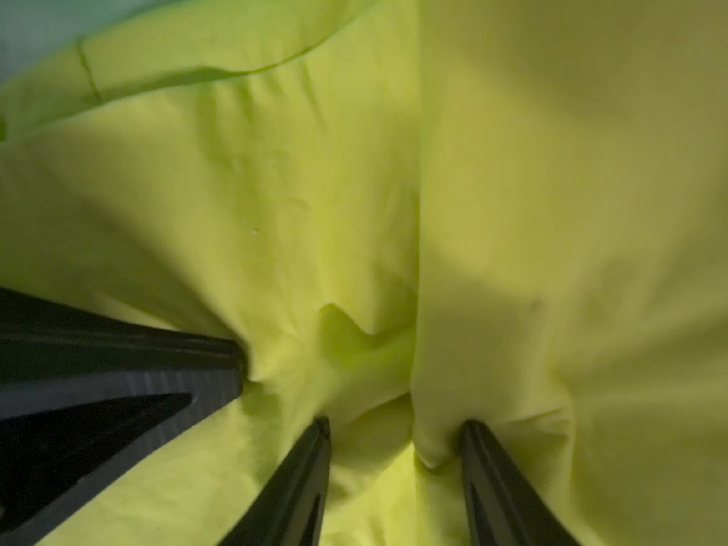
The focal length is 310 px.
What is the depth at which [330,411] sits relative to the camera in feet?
0.341

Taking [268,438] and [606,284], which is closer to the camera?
[606,284]

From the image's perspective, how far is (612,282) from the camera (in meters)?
0.088

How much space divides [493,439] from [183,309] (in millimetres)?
107

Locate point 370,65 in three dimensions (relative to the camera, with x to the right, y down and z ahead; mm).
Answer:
(2, -55, 86)

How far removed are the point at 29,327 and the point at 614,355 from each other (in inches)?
6.23

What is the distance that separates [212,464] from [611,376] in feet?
0.469

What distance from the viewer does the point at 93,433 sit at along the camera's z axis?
0.321 feet

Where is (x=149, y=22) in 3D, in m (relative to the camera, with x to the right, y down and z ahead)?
(-0.063, -0.069, 0.094)

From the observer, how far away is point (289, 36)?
0.289 feet

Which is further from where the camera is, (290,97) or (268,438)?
(268,438)

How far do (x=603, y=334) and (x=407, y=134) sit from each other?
84 mm

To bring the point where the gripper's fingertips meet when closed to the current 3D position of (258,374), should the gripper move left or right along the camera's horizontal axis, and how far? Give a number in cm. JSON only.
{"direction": "left", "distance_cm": 4.4}

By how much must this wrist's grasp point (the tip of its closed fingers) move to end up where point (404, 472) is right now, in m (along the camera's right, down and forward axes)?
(0.007, 0.015, 0.012)

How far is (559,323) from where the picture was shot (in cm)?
9.2

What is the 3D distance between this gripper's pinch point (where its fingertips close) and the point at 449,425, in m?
0.020

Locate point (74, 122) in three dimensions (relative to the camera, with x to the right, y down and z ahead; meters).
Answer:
(-0.086, -0.042, 0.097)

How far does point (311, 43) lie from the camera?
0.288 feet

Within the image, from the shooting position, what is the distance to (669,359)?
0.089m

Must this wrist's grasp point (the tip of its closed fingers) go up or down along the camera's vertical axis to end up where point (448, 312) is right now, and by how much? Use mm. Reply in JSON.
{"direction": "up", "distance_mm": 39}

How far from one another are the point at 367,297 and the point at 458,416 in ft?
0.151

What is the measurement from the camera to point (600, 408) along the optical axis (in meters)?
0.097

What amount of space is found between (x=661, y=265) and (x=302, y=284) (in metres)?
0.111

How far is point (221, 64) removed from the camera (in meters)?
0.092
